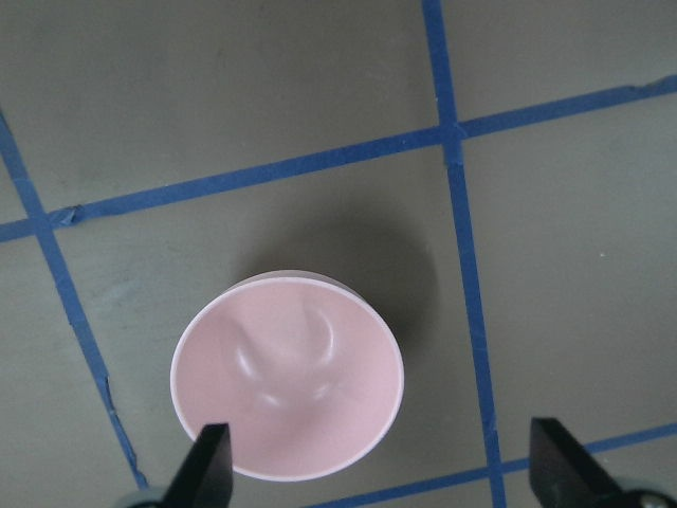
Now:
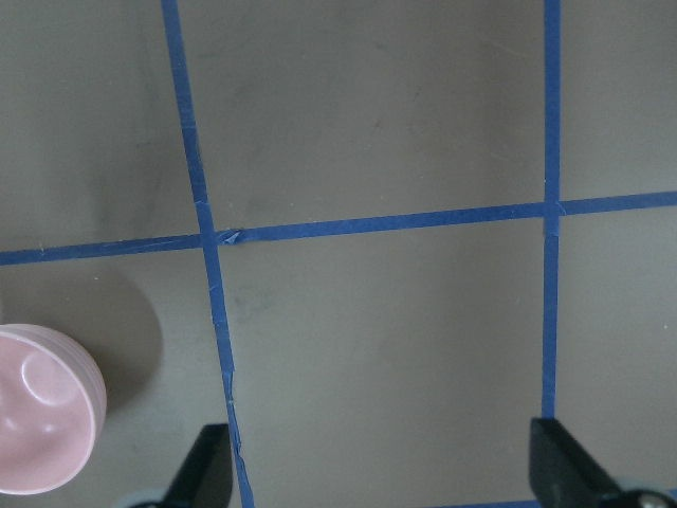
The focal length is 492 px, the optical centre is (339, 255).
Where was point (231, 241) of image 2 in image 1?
[68, 223]
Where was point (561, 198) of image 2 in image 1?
[459, 118]
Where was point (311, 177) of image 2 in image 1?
[150, 129]
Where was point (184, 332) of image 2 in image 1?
[38, 340]
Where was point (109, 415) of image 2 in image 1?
out of view
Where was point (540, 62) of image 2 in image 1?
out of view
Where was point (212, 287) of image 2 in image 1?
[58, 281]
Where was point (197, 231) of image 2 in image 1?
[24, 215]
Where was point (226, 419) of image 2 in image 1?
[113, 432]
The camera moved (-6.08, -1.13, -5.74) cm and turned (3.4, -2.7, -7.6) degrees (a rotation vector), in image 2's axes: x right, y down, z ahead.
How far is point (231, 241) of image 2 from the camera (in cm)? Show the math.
In image 1: (68, 223)
Lens distortion: small
Corrected for the turn = (68, 223) rotated by (-3.4, 2.7, 7.6) degrees = (103, 220)
Parallax in x = 103 - 231 = -128 px
Pixels from centre = 103 - 339 = -236 px
Depth = (focal length · move right - pixels from centre · move ahead) / parallax = (492 · (-6.08) - (-236) · (-5.74)) / (-128) = (-2991.36 - 1354.64) / (-128) = -4346 / (-128) = 34.0 cm
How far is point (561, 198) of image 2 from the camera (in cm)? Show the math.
In image 1: (459, 118)
Lens distortion: small
Corrected for the turn = (459, 118) rotated by (-3.4, 2.7, 7.6) degrees = (497, 166)
Parallax in x = 497 - 561 = -64 px
Pixels from centre = 497 - 339 = 158 px
Depth = (focal length · move right - pixels from centre · move ahead) / parallax = (492 · (-6.08) - 158 · (-5.74)) / (-64) = (-2991.36 - (-906.92)) / (-64) = -2084.44 / (-64) = 32.6 cm
